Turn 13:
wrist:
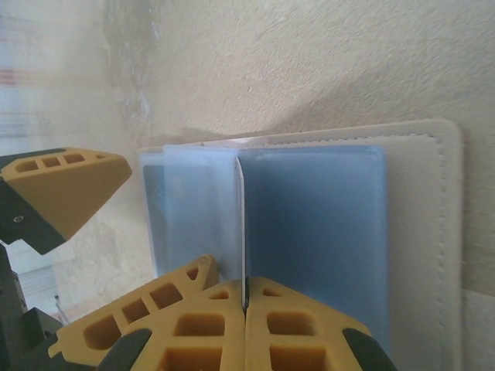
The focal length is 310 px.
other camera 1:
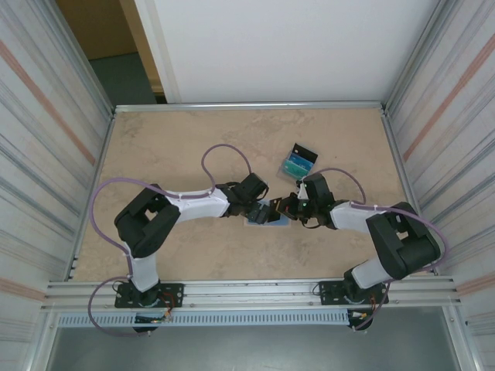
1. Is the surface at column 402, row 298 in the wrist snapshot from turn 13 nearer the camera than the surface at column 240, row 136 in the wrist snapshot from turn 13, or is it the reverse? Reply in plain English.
Should be the surface at column 402, row 298 in the wrist snapshot from turn 13.
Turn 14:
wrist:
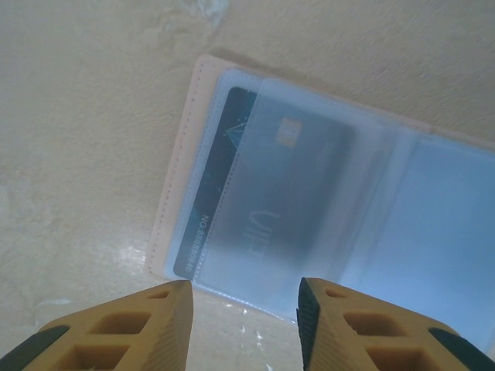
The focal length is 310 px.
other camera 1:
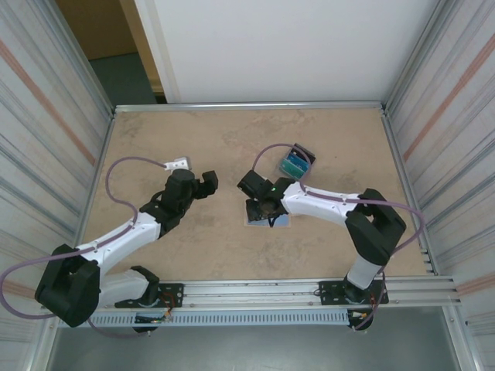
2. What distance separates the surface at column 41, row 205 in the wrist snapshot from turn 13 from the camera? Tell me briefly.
It's about 17.3 cm away.
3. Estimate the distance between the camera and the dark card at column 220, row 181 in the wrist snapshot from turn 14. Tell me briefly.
Roughly 13.5 cm from the viewpoint.
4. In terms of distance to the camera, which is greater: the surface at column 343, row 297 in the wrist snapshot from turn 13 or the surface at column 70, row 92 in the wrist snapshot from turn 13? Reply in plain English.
Probably the surface at column 70, row 92 in the wrist snapshot from turn 13.
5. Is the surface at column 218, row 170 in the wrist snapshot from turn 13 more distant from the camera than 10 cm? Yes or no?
Yes
